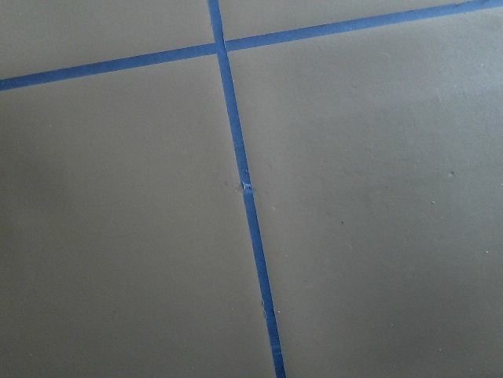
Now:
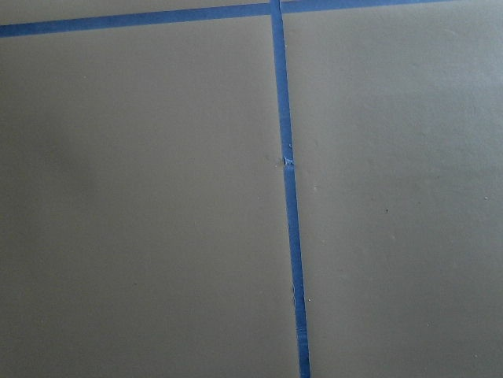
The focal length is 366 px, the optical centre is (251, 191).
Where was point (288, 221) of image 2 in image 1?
[252, 241]
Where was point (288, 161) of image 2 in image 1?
[246, 185]
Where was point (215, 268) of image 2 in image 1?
[188, 291]
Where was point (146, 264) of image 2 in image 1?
[123, 293]
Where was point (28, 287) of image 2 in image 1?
[15, 325]
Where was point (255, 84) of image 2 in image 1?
[208, 118]
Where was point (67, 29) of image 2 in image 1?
[30, 83]
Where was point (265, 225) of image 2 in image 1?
[230, 246]
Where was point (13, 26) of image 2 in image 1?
out of view
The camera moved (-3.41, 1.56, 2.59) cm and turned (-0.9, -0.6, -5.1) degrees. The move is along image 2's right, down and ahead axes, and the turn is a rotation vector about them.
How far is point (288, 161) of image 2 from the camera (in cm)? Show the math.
Same point in image 1: (246, 185)
Lens distortion: small
Without the rotation = (246, 185) rotated by (0.9, 0.6, 5.1) degrees = (251, 179)
Parallax in x = 251 - 288 = -37 px
Pixels from centre = 251 - 251 = 0 px
Depth = (focal length × move right - pixels from centre × move ahead) / parallax = (366 × (-3.41) - 0 × 2.59) / (-37) = (-1248.06 - 0) / (-37) = -1248.06 / (-37) = 33.7 cm
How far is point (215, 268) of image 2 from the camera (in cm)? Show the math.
Same point in image 1: (188, 291)
Lens distortion: small
Without the rotation = (188, 291) rotated by (0.9, 0.6, 5.1) degrees = (184, 279)
Parallax in x = 184 - 215 = -31 px
Pixels from centre = 184 - 251 = -67 px
Depth = (focal length × move right - pixels from centre × move ahead) / parallax = (366 × (-3.41) - (-67) × 2.59) / (-31) = (-1248.06 - (-173.53)) / (-31) = -1074.53 / (-31) = 34.7 cm
